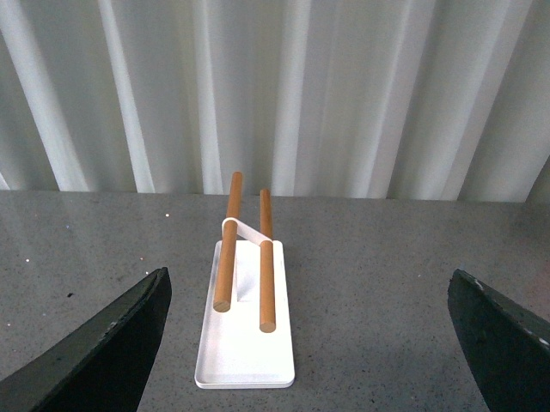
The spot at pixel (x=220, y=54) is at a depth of 56.0 centimeters.
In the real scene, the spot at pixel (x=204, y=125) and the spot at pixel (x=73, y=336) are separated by 61.0 centimeters, point to point.
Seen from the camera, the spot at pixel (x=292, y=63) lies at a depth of 57.4 centimeters.
